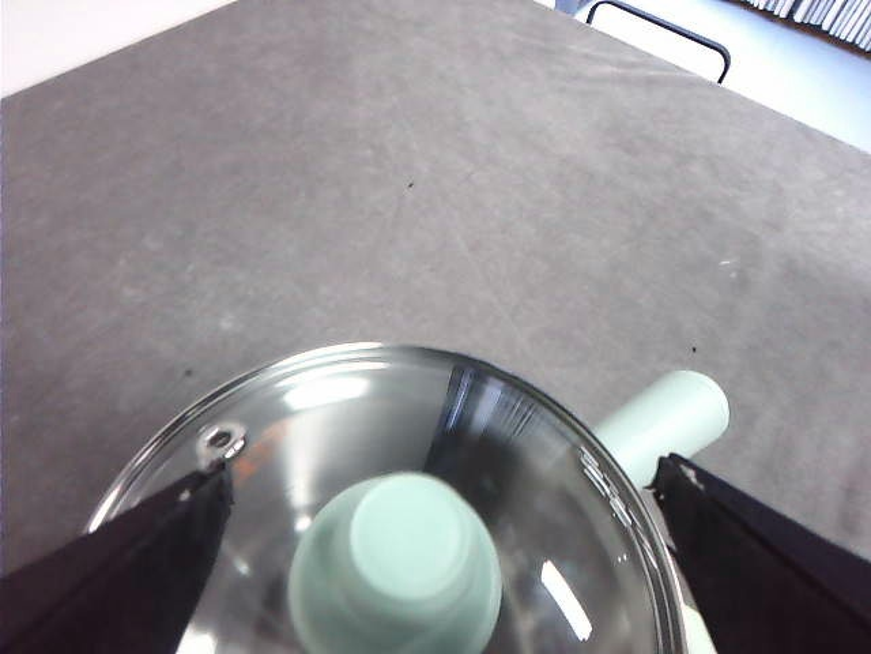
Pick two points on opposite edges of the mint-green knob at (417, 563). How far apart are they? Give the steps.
Actual size ~ 5.2 cm
Edges: (293, 563), (497, 563)
Apparent size = 497 - 293 = 204 px
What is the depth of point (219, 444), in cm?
18.1
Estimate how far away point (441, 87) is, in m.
0.580
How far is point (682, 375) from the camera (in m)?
0.262
